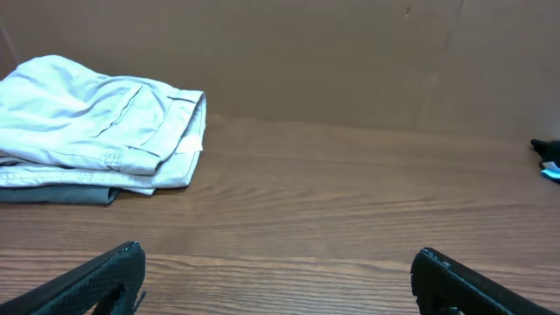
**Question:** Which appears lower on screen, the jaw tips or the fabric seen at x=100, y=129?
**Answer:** the jaw tips

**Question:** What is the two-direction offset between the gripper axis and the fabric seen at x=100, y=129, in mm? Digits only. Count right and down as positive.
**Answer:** -247, 63

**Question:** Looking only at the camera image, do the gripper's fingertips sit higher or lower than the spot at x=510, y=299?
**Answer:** higher

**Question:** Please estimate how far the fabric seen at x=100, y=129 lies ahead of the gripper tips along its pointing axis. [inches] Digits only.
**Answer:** 12

